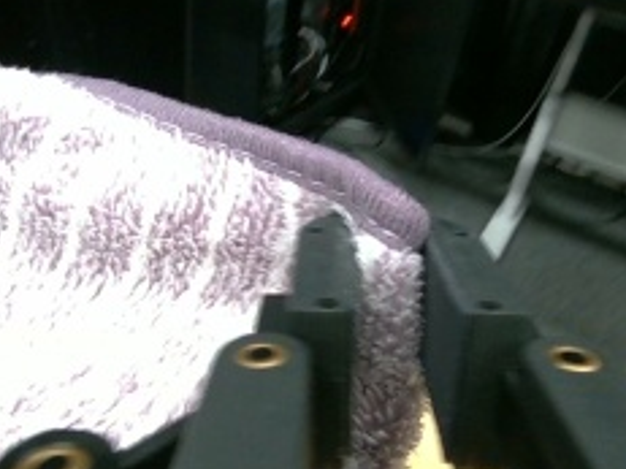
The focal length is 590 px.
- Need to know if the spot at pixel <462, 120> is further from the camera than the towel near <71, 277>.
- Yes.
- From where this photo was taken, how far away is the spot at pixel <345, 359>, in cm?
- Approx. 7.4 cm.
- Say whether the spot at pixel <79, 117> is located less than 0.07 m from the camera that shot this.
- No.
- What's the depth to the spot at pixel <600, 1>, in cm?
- Approx. 78.8 cm.
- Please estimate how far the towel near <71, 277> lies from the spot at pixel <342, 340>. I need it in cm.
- Approx. 6.2 cm.
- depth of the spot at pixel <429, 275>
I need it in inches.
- Approx. 3.7 in.
